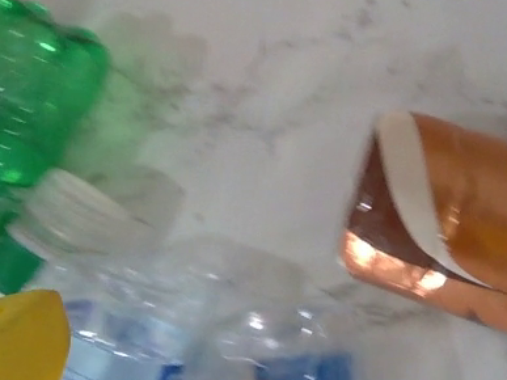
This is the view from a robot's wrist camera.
If this photo were rotated 90 degrees counterclockwise, would the green bottle seen at (20, 84) be below or above the brown bottle seen at (477, 224)?
Answer: Below.
If this camera image were flipped horizontally twice, which side of the green bottle seen at (20, 84) would the brown bottle seen at (477, 224) be on: right or left?
Answer: Right.
Suppose the photo is turned upside down. Does the green bottle seen at (20, 84) end up nearer the bottom than the brown bottle seen at (477, 224)?
Answer: Yes.
